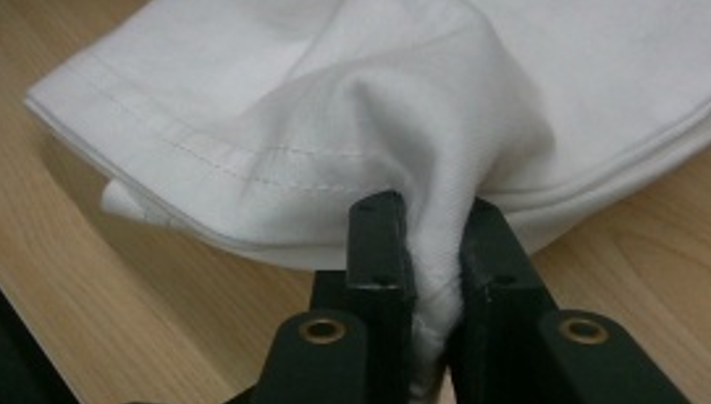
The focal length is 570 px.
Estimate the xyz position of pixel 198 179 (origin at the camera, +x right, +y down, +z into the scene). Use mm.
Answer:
(-35, -5, 127)

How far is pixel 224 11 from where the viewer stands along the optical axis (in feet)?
0.542

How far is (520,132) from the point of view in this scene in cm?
10.0

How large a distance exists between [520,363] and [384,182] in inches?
1.71

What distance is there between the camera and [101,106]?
0.149 meters

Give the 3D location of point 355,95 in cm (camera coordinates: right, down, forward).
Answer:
(0.0, -2.0, 10.6)

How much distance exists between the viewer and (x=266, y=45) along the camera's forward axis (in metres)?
0.154

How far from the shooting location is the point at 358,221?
0.306ft

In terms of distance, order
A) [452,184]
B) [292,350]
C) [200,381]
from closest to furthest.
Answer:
[292,350]
[452,184]
[200,381]

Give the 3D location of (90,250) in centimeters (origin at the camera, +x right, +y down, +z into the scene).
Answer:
(-7.3, 1.3, 16.0)

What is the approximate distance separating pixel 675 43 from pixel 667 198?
5.7cm

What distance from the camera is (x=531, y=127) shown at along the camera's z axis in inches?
4.11

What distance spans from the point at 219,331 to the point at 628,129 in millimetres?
109

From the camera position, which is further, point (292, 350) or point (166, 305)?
point (166, 305)

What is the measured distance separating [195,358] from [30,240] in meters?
0.060

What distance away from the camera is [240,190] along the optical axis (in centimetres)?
12.2

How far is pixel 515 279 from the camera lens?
0.076 metres

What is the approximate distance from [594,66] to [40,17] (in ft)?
0.607

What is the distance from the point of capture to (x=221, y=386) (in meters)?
0.142

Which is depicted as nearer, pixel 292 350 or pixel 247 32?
pixel 292 350

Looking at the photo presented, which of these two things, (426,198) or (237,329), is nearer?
(426,198)

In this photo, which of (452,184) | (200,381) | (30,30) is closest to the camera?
(452,184)
